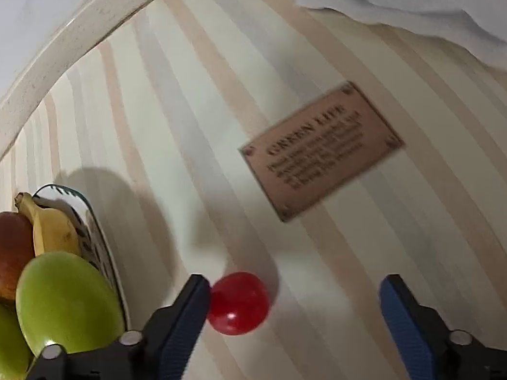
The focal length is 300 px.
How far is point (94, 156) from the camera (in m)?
0.182
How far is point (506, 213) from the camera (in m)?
0.125
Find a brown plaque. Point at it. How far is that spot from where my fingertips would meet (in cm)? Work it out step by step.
Where the fingertips would meet: pixel (293, 277), depth ≈ 13.1 cm
Brown plaque: pixel (321, 150), depth ≈ 15.0 cm
Ahead = object depth - fingertip depth = 15.0 - 13.1 = 1.9 cm
Right of the fingertips ≈ 1.4 cm
Down from the fingertips ≈ -6.0 cm
Distance = sqrt(ahead^2 + right^2 + down^2) = sqrt(1.9^2 + 1.4^2 + (-6.0)^2) = 6.4 cm
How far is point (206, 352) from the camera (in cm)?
13.8
